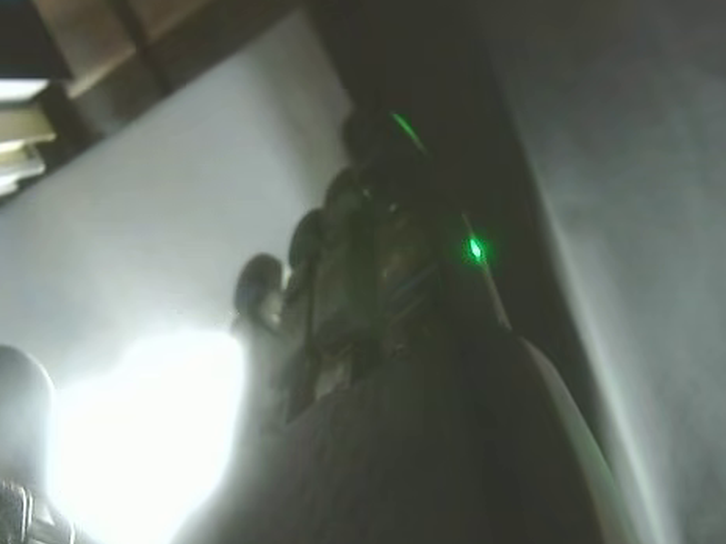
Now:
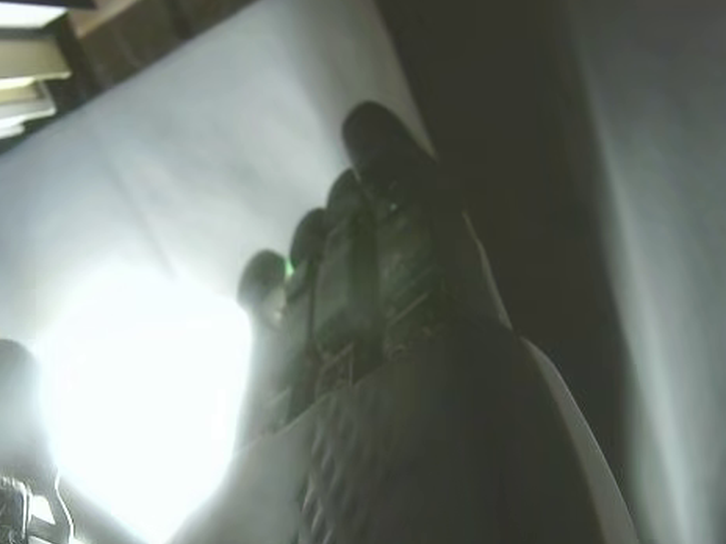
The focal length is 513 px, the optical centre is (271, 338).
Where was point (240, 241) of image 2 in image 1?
[220, 276]
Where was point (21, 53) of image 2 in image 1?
[10, 122]
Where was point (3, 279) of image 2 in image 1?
[1, 324]
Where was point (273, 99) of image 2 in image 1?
[241, 147]
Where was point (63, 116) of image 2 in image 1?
[51, 173]
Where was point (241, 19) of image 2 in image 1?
[209, 80]
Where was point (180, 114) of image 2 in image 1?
[159, 165]
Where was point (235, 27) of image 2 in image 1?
[203, 87]
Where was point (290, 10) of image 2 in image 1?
[253, 67]
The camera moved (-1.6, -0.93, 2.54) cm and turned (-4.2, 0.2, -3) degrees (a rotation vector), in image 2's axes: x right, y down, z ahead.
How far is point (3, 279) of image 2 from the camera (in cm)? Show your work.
Match in image 1: (1, 324)
Lens distortion: small
With the camera's turn undone = (1, 324) rotated by (4.2, -0.2, 3) degrees = (-1, 272)
Shift in y = 272 - 279 = -7 px, too small to triangulate
Estimated depth ≈ 49.4 cm
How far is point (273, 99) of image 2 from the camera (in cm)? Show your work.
Match in image 1: (241, 147)
Lens distortion: small
With the camera's turn undone = (241, 147) rotated by (4.2, -0.2, 3) degrees = (250, 101)
Shift in x = 250 - 273 = -23 px
Pixels from centre = 250 - 271 = -21 px
Depth = (focal length · move right - pixels from centre · move ahead) / shift = (513 · (-1.6) - (-21) · 2.54) / (-23) = (-820.8 - (-53.34)) / (-23) = -767.46 / (-23) = 33.4 cm
